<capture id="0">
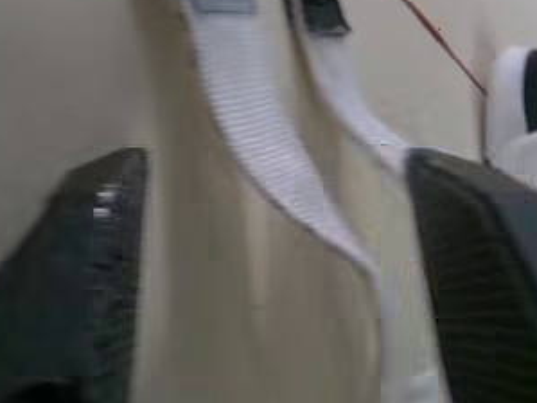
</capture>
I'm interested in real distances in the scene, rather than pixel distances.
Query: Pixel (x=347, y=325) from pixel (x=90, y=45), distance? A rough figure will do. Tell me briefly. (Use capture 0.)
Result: Approximately 8 centimeters.
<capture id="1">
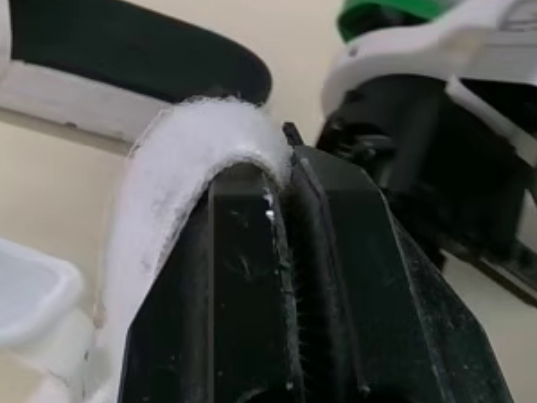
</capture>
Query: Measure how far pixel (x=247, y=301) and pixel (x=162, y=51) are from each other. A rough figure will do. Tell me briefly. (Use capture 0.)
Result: That's roughly 5 centimeters.
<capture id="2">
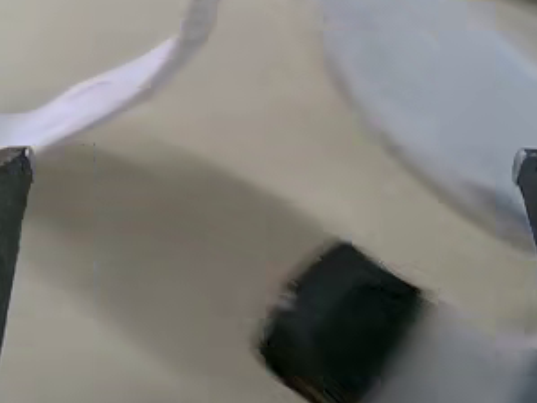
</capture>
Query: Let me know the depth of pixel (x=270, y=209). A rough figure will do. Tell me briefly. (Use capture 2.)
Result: Estimated at 16 centimeters.
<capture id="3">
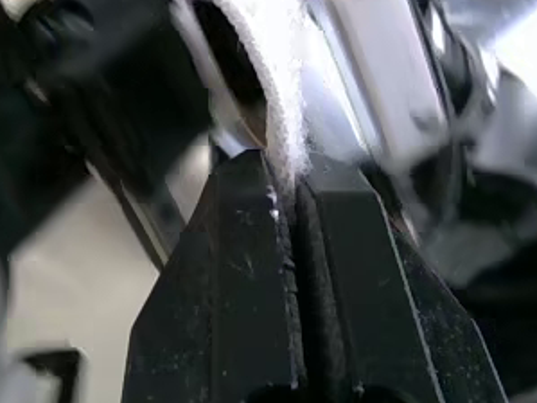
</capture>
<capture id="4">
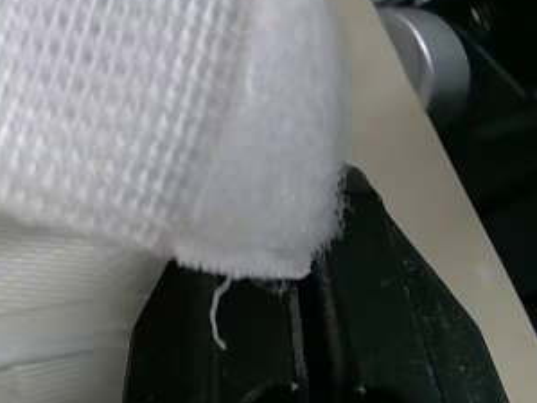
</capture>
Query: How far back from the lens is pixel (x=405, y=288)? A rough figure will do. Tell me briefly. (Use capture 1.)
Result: Close to 7 centimeters.
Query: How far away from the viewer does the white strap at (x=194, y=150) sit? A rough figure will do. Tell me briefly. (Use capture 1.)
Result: I'd say 10 centimeters.
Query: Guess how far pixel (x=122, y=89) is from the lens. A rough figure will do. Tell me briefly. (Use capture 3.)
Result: It's roughly 14 centimeters from the lens.
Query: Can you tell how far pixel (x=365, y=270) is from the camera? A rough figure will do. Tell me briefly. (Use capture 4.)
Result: Approximately 7 centimeters.
